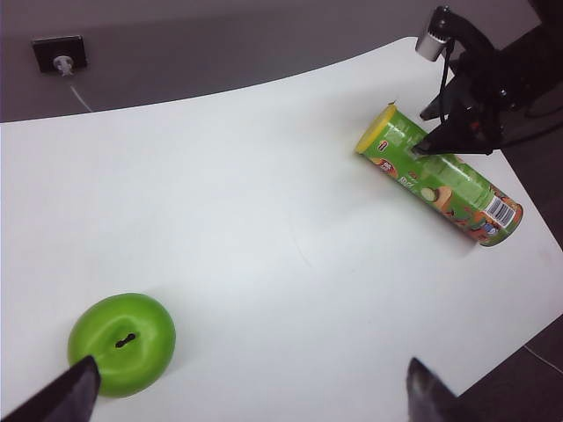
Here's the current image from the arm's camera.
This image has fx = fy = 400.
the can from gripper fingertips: 432 mm
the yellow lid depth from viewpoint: 471 mm
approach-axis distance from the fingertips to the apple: 160 mm
